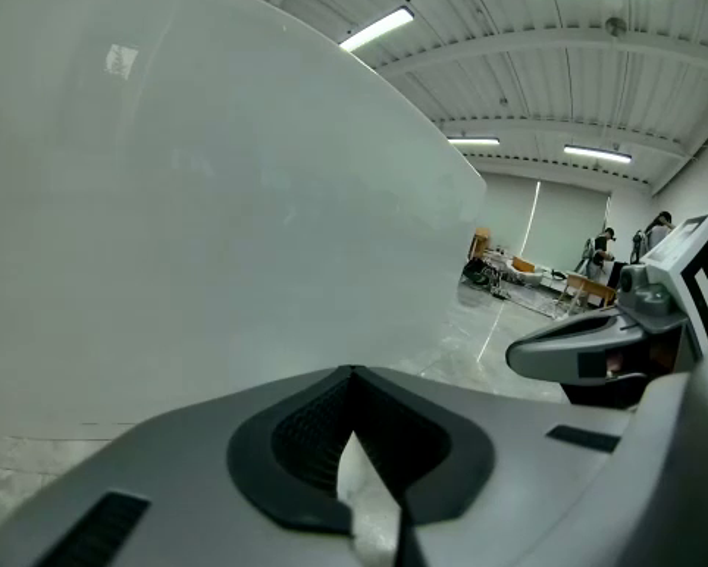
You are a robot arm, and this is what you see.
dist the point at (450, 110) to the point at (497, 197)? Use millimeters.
I'd say 2534 millimeters.

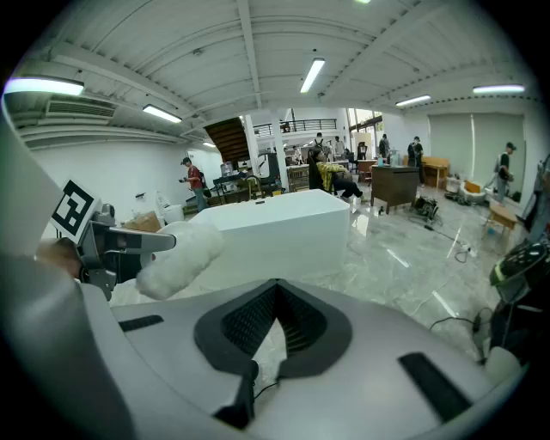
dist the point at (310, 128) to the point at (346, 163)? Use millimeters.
I'd say 4065 millimeters.

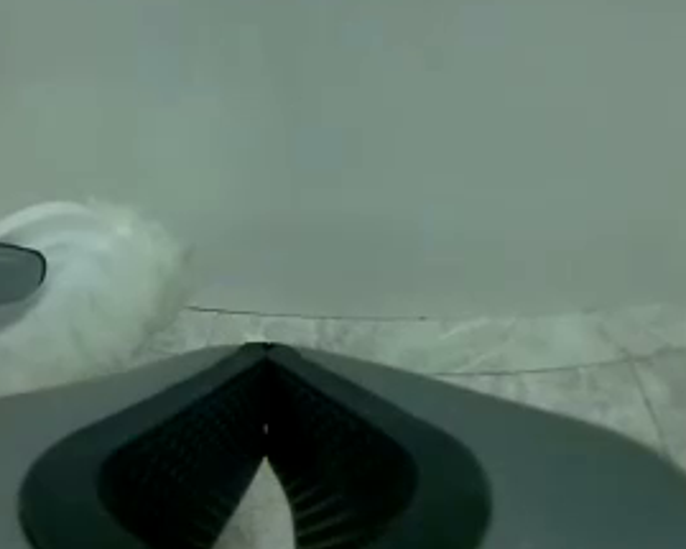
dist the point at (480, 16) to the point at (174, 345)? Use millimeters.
I'd say 393 millimeters.

